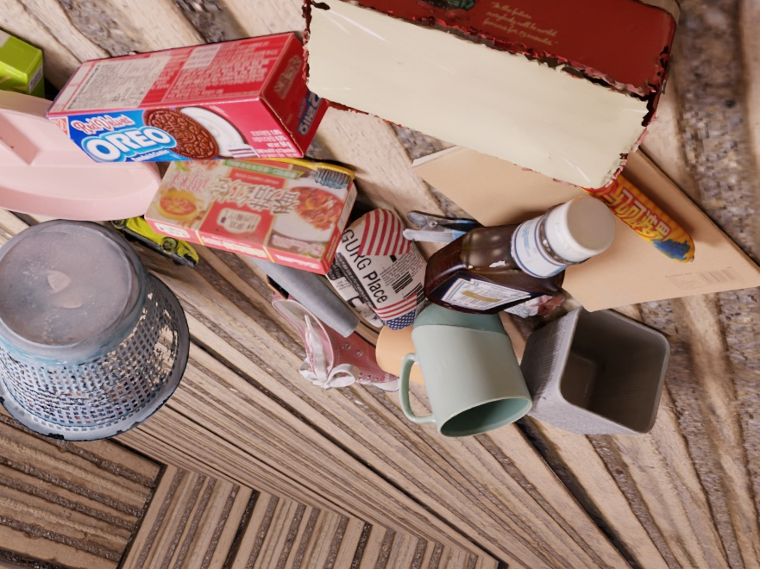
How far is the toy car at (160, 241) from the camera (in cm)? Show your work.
Edges: (112, 220), (197, 264)
Real size ≈ 9.7 cm
Apparent size = sqrt((197 - 112)^2 + (264 - 220)^2) = 96 px
Focal length ≈ 790 px
Depth = focal length * real size / apparent size = 790 * 9.7 / 96 = 79.8 cm
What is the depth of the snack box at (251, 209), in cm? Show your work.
Edges: (162, 178), (347, 223)
Real size ≈ 14.9 cm
Apparent size = sqrt((347 - 162)^2 + (223 - 178)^2) = 190 px
Depth = focal length * real size / apparent size = 790 * 14.9 / 190 = 62.0 cm
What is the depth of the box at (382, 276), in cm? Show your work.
Edges: (385, 208), (385, 327)
Real size ≈ 10.3 cm
Apparent size = 327 - 208 = 119 px
Depth = focal length * real size / apparent size = 790 * 10.3 / 119 = 68.4 cm
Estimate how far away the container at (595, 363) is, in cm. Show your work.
Edges: (521, 367), (667, 367)
Real size ≈ 12.9 cm
Apparent size = 667 - 521 = 146 px
Depth = focal length * real size / apparent size = 790 * 12.9 / 146 = 69.8 cm
